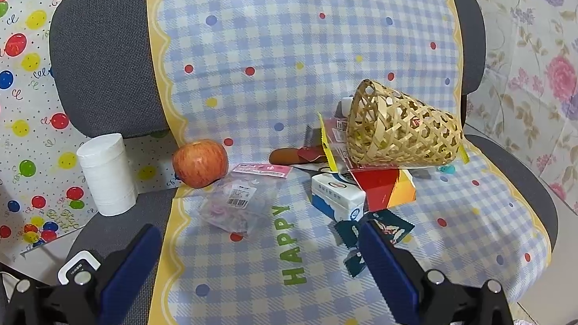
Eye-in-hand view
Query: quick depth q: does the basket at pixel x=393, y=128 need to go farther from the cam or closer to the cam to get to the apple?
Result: Farther
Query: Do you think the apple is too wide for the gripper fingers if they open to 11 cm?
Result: No
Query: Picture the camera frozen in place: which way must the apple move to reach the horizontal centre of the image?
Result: Right
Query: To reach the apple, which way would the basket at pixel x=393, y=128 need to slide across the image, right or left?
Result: Left
